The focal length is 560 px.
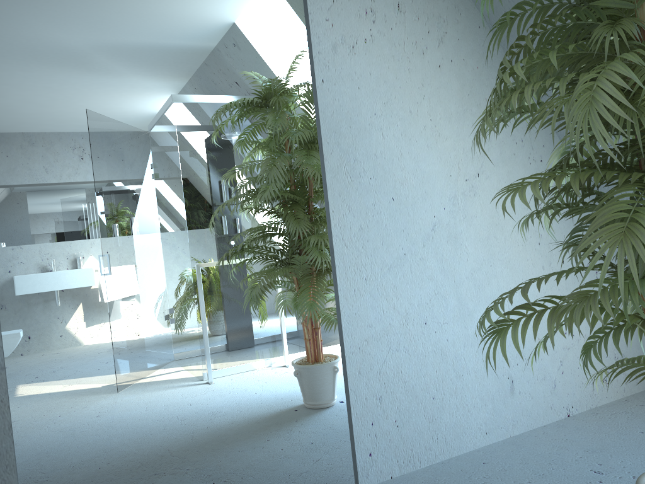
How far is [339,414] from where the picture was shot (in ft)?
6.86

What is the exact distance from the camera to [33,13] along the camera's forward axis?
5.51 feet

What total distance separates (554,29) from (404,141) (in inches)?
34.3

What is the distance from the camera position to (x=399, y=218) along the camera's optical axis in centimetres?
223

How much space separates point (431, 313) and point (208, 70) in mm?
1267

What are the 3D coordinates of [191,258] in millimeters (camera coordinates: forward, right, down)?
(1863, -438, 54)

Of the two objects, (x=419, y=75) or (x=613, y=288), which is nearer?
(x=613, y=288)

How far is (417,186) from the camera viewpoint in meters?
2.27

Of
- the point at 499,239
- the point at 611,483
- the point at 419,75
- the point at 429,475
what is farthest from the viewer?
the point at 499,239

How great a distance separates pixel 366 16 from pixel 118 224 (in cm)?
124

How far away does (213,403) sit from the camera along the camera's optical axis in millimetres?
1877

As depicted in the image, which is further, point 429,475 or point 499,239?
point 499,239

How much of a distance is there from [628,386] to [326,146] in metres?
2.00

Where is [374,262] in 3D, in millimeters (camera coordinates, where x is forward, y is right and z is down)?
(2167, 202, 79)

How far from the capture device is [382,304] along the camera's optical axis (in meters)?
2.18

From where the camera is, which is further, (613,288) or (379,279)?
(379,279)

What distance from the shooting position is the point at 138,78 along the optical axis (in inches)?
71.3

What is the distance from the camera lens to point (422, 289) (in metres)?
2.26

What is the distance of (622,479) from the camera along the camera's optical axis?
1961mm

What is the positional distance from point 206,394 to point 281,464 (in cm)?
39

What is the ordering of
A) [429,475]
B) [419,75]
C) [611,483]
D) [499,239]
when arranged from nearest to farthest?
[611,483] < [429,475] < [419,75] < [499,239]

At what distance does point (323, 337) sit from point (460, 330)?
637 mm

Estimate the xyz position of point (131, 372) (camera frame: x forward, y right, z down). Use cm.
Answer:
(176, -60, 41)
